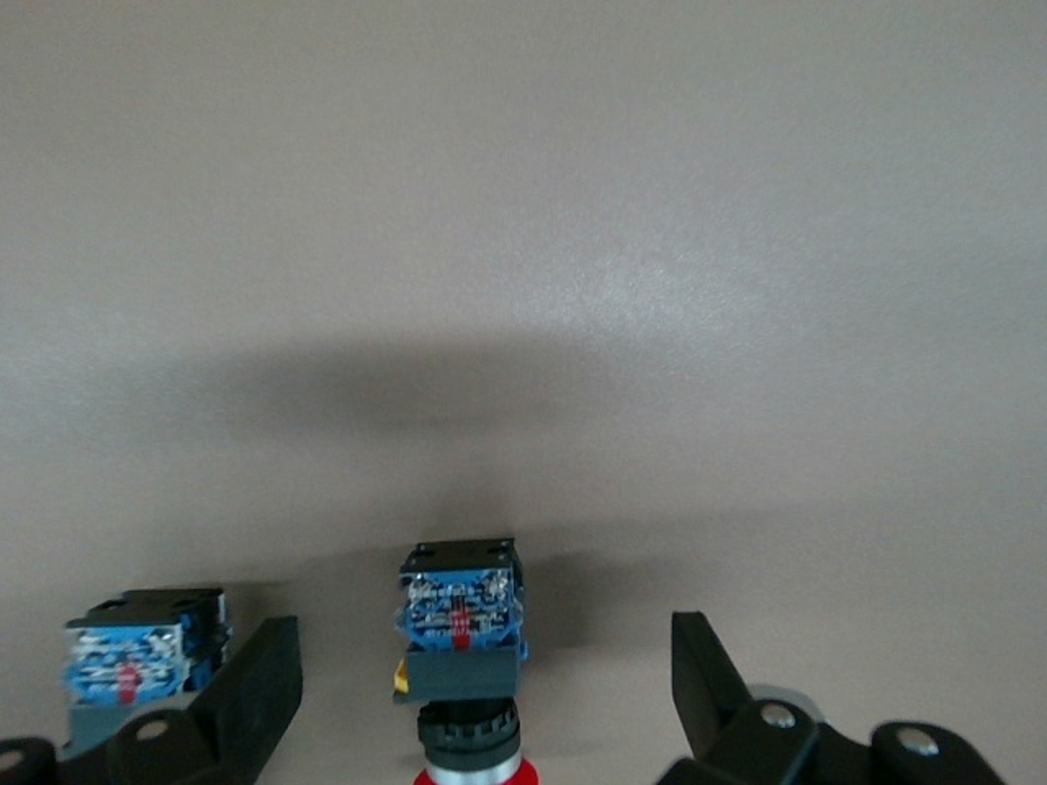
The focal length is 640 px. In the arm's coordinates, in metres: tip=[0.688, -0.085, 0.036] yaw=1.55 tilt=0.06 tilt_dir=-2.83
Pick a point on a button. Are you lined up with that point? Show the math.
Button: at (467, 654)
Where the gripper would land: (490, 595)
Gap right in the picture ≈ -0.008 m
Gap up in the picture ≈ -0.017 m
Picture right, in the arm's axes = (cos(yaw), sin(yaw)) = (cos(1.55), sin(1.55)) = (0.021, 1.000)
Picture up, in the arm's axes = (-sin(yaw), cos(yaw)) = (-1.000, 0.021)
Move = gap right · picture right + gap up · picture up = -0.008 · (0.021, 1.000) + (-0.017) · (-1.000, 0.021) = (0.017, -0.008) m
Goal = tip + move = (0.688, -0.085) + (0.017, -0.008) = (0.705, -0.093) m
Distance to move = √(0.017² + (-0.008)²) = 0.019 m
Lined up (within 0.02 m)? 0.019 < 0.02, so yes
